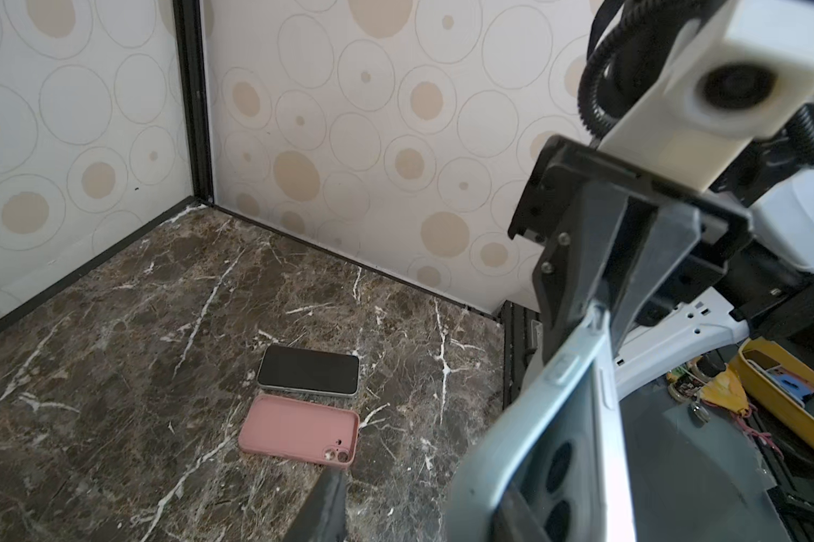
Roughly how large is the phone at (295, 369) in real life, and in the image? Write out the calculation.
Actual size ≈ 14.6 cm
Opposite edges: (260, 365), (358, 378)
Apparent size = √((358 − 260)² + (378 − 365)²) = 99 px
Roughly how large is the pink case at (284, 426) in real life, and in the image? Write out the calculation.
Actual size ≈ 14.9 cm
Opposite edges: (245, 420), (356, 439)
Apparent size = √((356 − 245)² + (439 − 420)²) = 113 px
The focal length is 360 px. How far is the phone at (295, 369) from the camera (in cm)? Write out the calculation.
Distance from the camera = focal length × actual size ÷ apparent size = 360 × 14.6 ÷ 99 = 53.1 cm
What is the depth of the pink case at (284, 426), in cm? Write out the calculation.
Distance from the camera = focal length × actual size ÷ apparent size = 360 × 14.9 ÷ 113 = 47.5 cm
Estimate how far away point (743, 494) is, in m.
0.622
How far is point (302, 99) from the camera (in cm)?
67.4
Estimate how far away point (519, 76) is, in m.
0.574
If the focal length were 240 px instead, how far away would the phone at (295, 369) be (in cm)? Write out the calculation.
Distance from the camera = focal length × actual size ÷ apparent size = 240 × 14.6 ÷ 99 = 35.4 cm
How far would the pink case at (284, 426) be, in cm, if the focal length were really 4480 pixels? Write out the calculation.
Distance from the camera = focal length × actual size ÷ apparent size = 4480 × 14.9 ÷ 113 = 590.7 cm
